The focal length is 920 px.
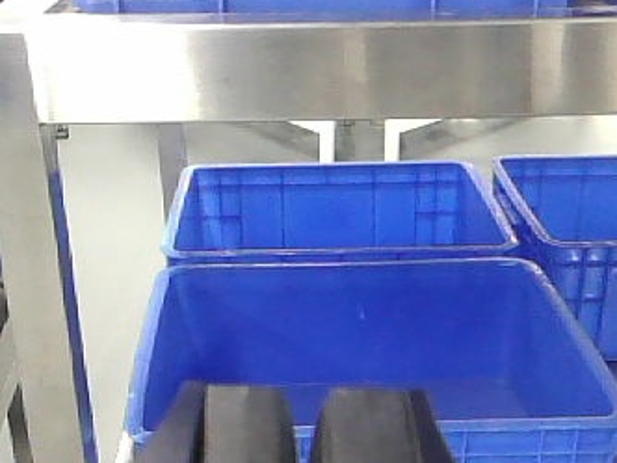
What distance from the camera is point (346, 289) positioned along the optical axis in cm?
102.8

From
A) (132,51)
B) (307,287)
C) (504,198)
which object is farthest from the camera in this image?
(504,198)

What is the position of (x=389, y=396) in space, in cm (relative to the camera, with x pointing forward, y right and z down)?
(10.8, 0.9, 1.9)

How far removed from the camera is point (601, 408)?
832 mm

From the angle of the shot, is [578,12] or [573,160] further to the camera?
[573,160]

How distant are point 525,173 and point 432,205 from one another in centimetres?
13.9

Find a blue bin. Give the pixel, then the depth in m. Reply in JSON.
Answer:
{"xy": [370, 354], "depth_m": 1.057}

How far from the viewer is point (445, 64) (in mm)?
558

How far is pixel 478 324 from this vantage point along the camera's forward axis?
1.053m

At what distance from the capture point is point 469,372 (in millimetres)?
1071

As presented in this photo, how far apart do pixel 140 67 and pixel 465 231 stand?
0.823 metres

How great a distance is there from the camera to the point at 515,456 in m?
0.776

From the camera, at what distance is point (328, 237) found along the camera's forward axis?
1.358 meters

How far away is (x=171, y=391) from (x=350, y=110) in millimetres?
449

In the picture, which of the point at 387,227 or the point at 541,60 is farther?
the point at 387,227

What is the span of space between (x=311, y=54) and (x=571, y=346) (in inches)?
19.06

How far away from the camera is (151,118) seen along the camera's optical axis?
56.2 centimetres

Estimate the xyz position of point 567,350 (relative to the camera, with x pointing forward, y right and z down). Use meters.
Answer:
(0.909, 0.251, 0.116)
